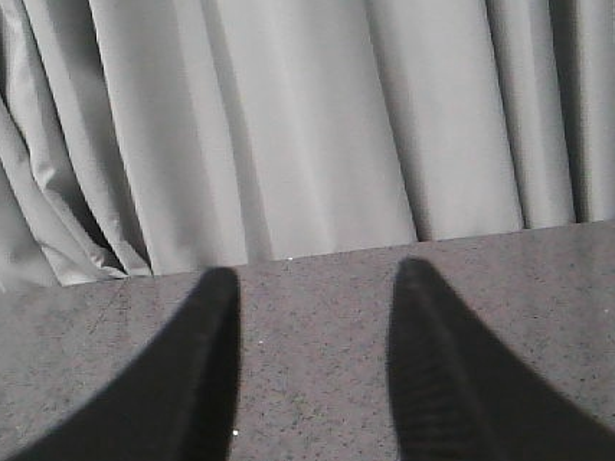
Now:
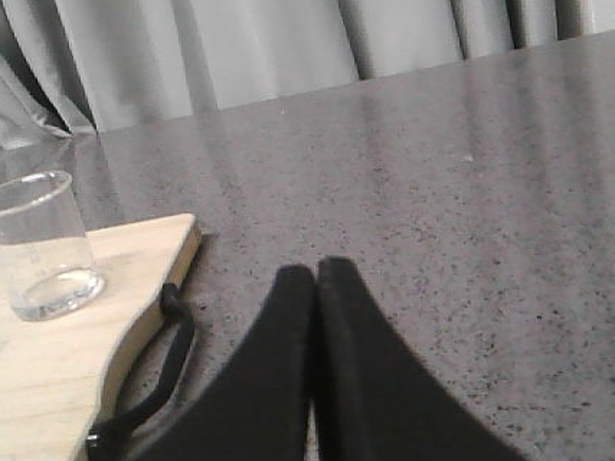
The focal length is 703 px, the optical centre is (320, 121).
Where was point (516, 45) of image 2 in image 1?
[578, 216]
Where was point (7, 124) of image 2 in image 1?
[65, 261]
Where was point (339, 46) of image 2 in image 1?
[398, 205]
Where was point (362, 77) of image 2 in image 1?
[420, 237]
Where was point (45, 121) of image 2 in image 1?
[103, 263]
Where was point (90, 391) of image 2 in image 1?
out of view
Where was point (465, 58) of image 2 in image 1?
[526, 227]
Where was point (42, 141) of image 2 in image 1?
[99, 281]
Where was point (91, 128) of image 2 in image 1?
[147, 271]
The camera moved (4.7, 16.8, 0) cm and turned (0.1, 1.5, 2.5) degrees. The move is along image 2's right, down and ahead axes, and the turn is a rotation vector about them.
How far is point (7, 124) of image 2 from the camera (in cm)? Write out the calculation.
Match in image 1: (65, 261)
Lens distortion: small
Without the rotation = (65, 261) rotated by (-0.1, -1.5, -2.5) degrees = (50, 275)
Shift in y = 275 − 124 = 151 px
Pixels from centre = 275 − 121 = 154 px
Depth = (focal length × move down − pixels from centre × move ahead) ÷ shift = (703 × 16.8 − 154 × 0) ÷ 151 = (11810.4 − 0) ÷ 151 = 11810.4 ÷ 151 = 78.2 cm
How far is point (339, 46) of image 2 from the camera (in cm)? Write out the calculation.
Match in image 1: (398, 205)
Lens distortion: small
Without the rotation = (398, 205) rotated by (-0.1, -1.5, -2.5) degrees = (383, 203)
Shift in y = 203 − 46 = 157 px
Pixels from centre = 203 − 121 = 82 px
Depth = (focal length × move down − pixels from centre × move ahead) ÷ shift = (703 × 16.8 − 82 × 0) ÷ 157 = (11810.4 − 0) ÷ 157 = 11810.4 ÷ 157 = 75.2 cm
